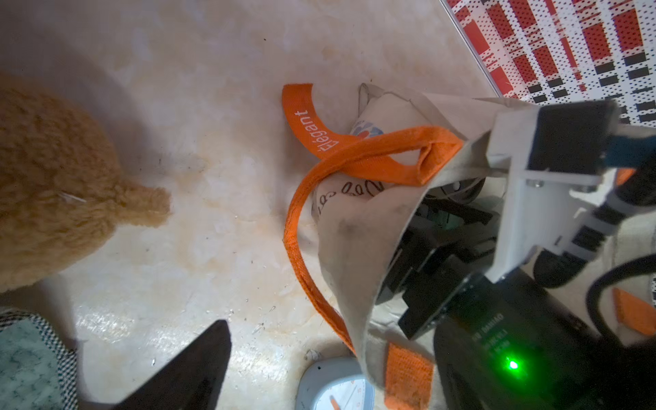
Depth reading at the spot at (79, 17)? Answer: 18.2 centimeters
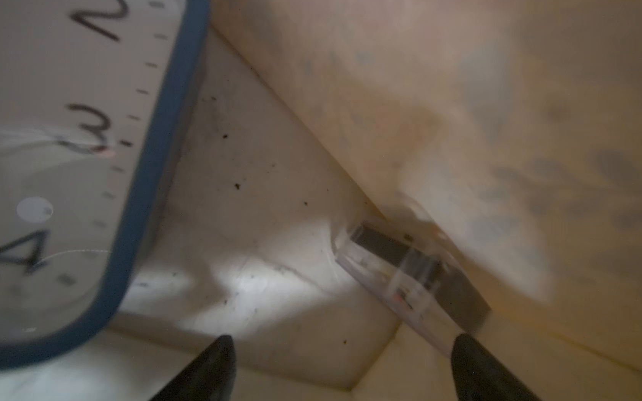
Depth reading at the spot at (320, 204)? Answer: 12.6 centimeters
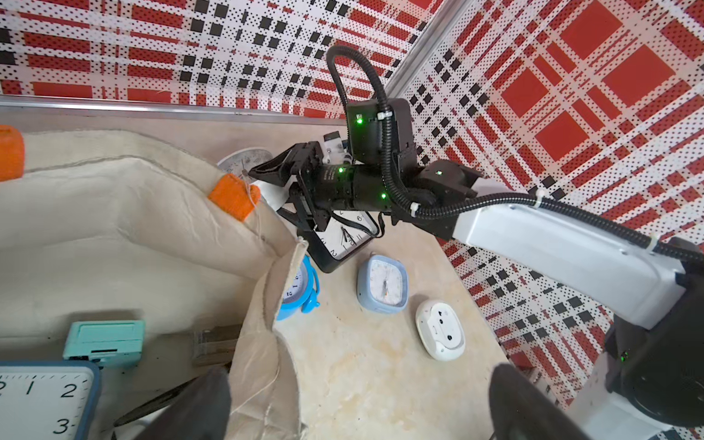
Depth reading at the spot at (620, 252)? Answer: 24.9 centimeters
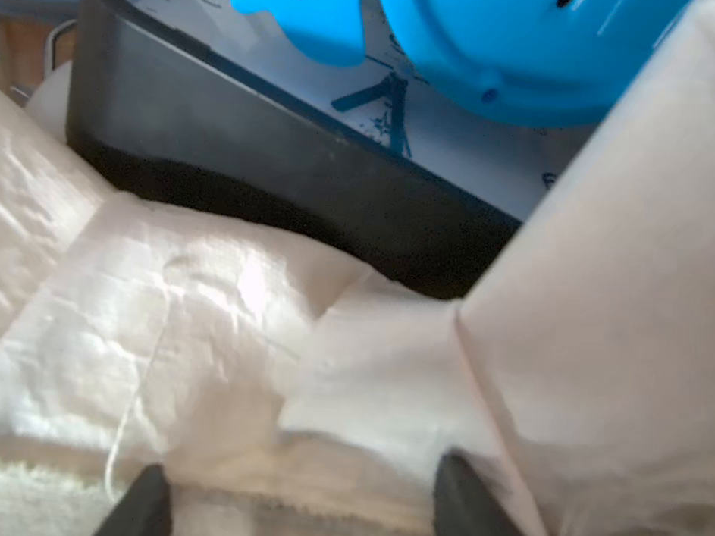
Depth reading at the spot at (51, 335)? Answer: 10.1 centimeters
